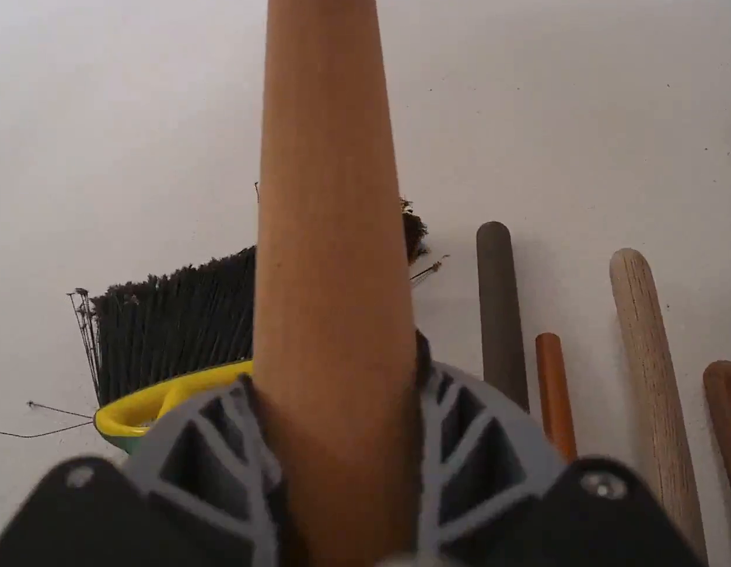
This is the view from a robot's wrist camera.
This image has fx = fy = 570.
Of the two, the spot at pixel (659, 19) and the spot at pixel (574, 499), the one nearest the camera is the spot at pixel (574, 499).
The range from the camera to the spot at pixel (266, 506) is 84mm.
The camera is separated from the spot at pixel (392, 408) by 107mm.
